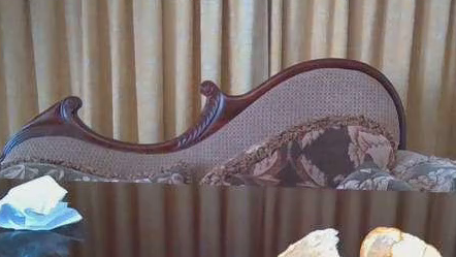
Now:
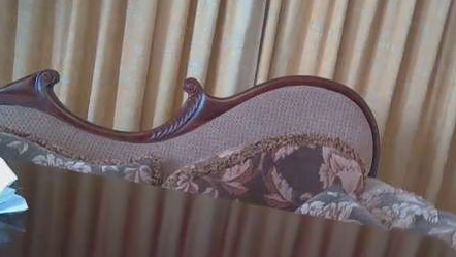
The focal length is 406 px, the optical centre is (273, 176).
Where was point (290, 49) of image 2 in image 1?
[299, 35]
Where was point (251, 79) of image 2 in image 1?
[265, 72]
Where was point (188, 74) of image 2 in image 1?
[202, 78]
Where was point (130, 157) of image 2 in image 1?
[160, 168]
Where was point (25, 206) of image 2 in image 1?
[79, 217]
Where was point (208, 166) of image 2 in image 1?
[238, 164]
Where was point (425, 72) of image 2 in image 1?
[440, 35]
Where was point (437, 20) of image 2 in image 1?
out of view
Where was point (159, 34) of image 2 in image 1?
[168, 44]
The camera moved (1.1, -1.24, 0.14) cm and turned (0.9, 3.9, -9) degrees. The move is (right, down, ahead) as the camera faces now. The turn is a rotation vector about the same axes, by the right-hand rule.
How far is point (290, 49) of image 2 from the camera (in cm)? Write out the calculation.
Match in image 1: (299, 35)
Lens distortion: small
With the camera's turn undone = (299, 35) rotated by (-0.9, -3.9, 9) degrees = (292, 46)
Shift in y = 46 - 49 = -3 px, too small to triangulate
Estimated depth ~ 213.7 cm
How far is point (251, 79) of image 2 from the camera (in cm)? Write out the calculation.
Match in image 1: (265, 72)
Lens distortion: small
With the camera's turn undone = (265, 72) rotated by (-0.9, -3.9, 9) degrees = (253, 76)
Shift in y = 76 - 79 = -3 px, too small to triangulate
Estimated depth ~ 210.7 cm
